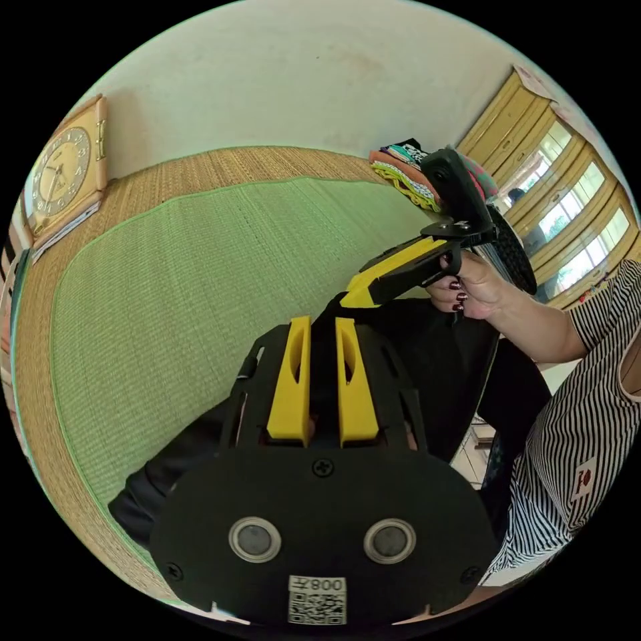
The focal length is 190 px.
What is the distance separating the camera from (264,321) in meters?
0.284

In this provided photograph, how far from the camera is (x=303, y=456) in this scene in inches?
1.98

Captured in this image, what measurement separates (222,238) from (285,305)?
19.1 cm

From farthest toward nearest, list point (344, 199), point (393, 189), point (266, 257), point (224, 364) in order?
point (393, 189)
point (344, 199)
point (266, 257)
point (224, 364)

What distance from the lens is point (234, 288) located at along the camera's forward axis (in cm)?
28.7

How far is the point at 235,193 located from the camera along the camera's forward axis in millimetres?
370

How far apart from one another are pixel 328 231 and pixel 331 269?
0.399 ft

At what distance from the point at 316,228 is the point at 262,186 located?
207mm

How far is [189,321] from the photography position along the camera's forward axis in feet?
0.790

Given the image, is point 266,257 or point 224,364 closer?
point 224,364

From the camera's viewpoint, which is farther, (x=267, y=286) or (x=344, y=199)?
(x=344, y=199)

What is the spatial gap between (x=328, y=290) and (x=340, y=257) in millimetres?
100

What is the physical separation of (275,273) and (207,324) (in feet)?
0.483

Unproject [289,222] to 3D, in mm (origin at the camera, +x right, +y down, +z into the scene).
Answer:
(-76, -237, 388)

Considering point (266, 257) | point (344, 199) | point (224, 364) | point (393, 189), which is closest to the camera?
point (224, 364)

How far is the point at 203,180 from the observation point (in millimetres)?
358

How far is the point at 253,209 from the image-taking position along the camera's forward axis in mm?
368

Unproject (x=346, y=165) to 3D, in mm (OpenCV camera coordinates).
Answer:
(110, -734, 667)

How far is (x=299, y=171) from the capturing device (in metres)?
0.504

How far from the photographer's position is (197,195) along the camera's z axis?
33.1 cm

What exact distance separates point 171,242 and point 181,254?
0.147 ft

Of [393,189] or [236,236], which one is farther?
[393,189]

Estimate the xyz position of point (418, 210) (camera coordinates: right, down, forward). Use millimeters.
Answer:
(450, -542, 716)
